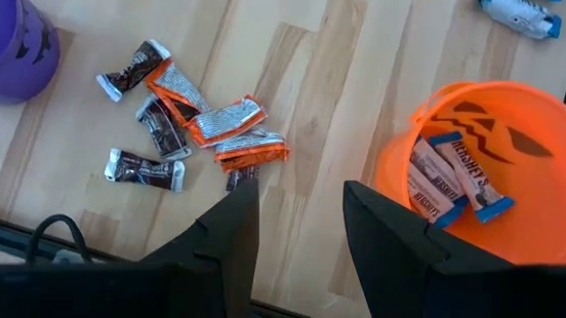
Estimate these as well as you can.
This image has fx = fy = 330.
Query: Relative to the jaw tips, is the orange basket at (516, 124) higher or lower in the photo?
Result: Higher.
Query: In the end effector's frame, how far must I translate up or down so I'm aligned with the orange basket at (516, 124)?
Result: Down: 30 millimeters.
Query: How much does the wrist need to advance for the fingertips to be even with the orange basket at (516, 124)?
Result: 168 millimeters.
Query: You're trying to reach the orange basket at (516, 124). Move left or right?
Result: Right.
